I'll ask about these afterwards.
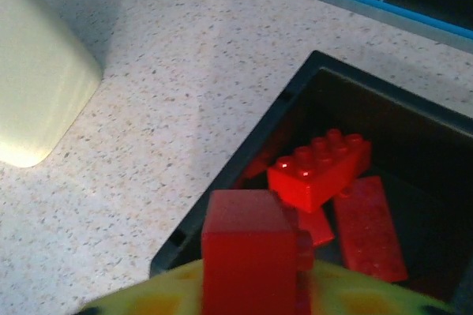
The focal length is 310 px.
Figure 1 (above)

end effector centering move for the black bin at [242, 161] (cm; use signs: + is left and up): +0.7, +0.3
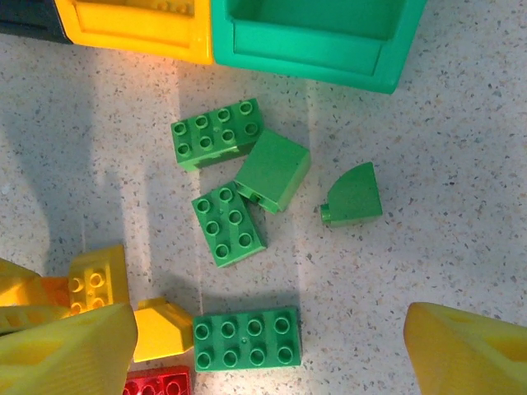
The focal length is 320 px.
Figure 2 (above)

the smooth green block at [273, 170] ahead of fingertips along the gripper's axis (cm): 11.5
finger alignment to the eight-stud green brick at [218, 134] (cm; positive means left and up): +3.4, +1.5
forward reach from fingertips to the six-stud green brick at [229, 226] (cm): 10.8
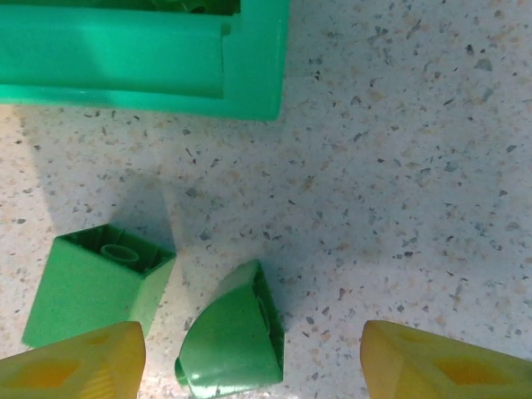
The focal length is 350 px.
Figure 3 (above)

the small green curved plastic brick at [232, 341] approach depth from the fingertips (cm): 0.8
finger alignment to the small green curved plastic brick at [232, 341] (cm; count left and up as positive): +0.5, -0.9
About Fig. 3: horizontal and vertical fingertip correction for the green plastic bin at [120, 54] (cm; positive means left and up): +3.5, +6.8
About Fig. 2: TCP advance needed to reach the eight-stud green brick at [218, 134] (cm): 14.9
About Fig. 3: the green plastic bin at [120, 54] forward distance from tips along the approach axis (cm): 3.2
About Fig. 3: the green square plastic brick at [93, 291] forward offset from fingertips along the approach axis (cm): 1.7
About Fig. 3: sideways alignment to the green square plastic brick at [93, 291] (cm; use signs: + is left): +4.9
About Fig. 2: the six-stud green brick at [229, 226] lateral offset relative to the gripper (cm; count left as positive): +2.4
